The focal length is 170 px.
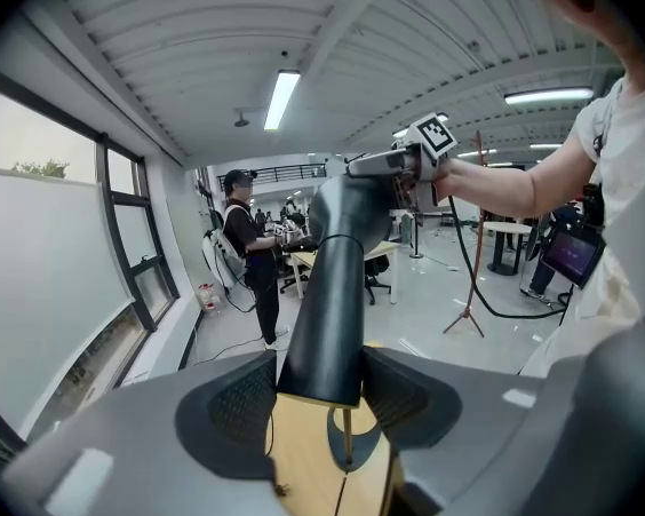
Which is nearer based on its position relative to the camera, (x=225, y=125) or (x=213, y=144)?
(x=225, y=125)

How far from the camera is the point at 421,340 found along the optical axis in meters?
1.47

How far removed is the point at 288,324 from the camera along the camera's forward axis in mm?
2026

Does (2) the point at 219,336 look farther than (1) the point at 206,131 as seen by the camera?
No

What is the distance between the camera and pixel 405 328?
1.66 metres

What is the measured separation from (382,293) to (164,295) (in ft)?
10.61

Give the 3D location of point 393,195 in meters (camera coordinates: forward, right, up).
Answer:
(0.291, 0.129, 0.114)

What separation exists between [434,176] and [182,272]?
3009 millimetres

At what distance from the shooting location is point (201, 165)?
2.89 meters

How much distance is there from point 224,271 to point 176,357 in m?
1.18

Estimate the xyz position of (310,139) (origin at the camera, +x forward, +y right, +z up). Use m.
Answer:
(3.577, -0.265, 2.778)

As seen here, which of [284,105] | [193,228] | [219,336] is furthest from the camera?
[193,228]

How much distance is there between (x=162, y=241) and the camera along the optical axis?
1963 mm

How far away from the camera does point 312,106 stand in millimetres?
2274

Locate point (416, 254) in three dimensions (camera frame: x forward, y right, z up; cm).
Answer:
(347.0, 203.4, 8.4)

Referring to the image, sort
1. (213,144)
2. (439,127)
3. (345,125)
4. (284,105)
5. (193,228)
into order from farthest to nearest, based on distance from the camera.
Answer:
(345,125), (213,144), (193,228), (284,105), (439,127)

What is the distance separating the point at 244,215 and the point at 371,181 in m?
1.16

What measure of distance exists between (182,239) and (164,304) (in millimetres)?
991

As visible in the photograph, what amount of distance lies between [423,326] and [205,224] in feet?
10.74

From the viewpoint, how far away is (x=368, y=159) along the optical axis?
248 millimetres

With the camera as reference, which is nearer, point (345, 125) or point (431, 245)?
point (345, 125)

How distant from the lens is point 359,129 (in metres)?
3.39

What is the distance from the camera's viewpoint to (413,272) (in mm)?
2848
